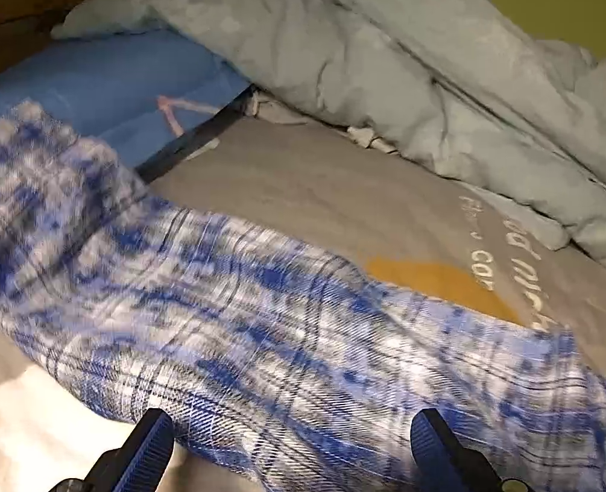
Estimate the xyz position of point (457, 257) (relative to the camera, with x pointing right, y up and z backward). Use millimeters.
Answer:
(128, -6, -290)

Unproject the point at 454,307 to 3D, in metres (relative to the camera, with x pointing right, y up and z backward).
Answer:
(0.096, -0.036, -0.219)

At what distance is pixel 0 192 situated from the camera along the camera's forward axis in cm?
16.5

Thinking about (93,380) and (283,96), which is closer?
(93,380)

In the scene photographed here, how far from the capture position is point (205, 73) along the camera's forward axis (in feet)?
1.326

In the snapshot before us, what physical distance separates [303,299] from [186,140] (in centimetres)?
26.0

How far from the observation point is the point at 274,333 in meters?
0.179

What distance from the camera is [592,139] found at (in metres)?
0.322

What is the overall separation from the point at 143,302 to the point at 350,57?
15.30 inches

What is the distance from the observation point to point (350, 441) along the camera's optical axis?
5.33 inches

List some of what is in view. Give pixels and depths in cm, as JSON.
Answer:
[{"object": "white cloth", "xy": [11, 438], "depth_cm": 11.0}, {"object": "grey printed bed sheet", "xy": [355, 197], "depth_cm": 34.7}]

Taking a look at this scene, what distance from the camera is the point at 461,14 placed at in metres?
0.352

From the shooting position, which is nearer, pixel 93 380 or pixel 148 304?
pixel 93 380

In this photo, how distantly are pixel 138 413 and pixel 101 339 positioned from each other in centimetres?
4.8

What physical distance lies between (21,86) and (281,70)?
308 mm

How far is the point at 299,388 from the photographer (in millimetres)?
153

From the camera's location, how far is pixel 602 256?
354 millimetres

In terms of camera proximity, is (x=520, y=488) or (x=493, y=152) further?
(x=493, y=152)
